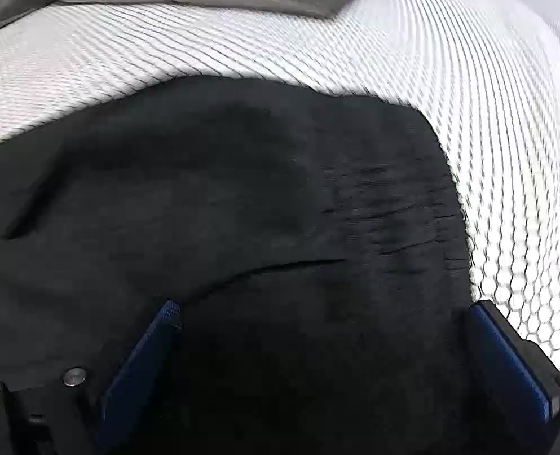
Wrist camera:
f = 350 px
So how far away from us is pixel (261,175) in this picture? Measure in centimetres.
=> approximately 14.6 cm
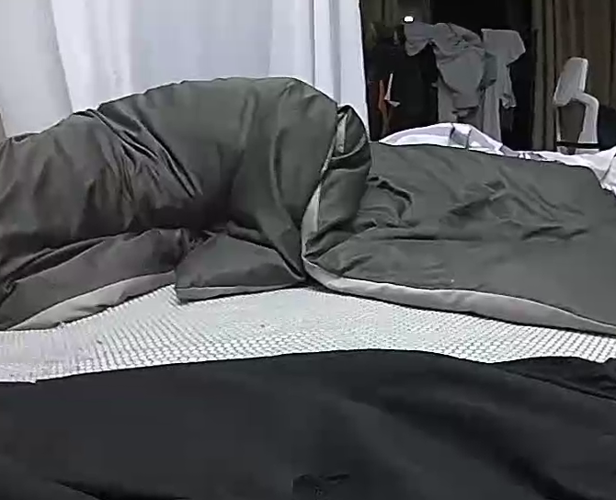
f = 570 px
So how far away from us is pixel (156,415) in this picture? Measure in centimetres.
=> approximately 38.8 cm
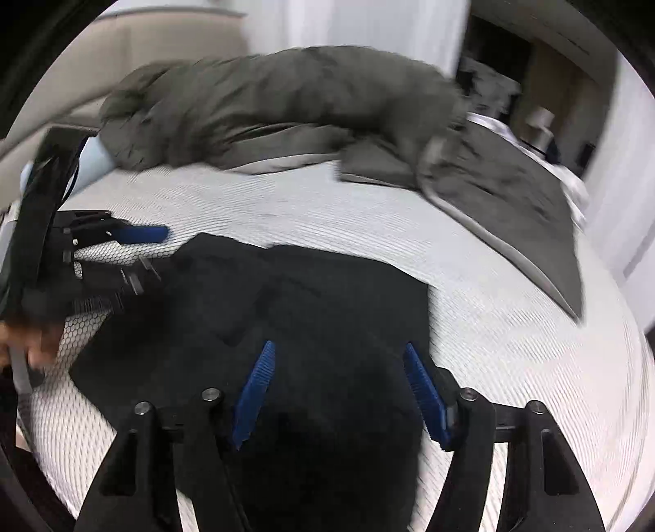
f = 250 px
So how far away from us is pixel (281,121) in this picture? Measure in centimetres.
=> approximately 57.8 cm
